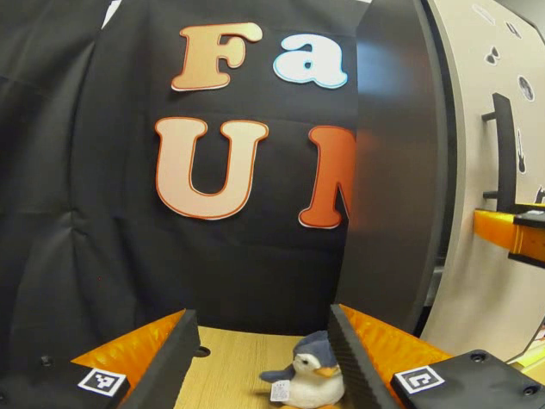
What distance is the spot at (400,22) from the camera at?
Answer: ~32.8 cm
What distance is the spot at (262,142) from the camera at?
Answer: ~73.6 cm
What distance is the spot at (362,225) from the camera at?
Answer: ~52.5 cm
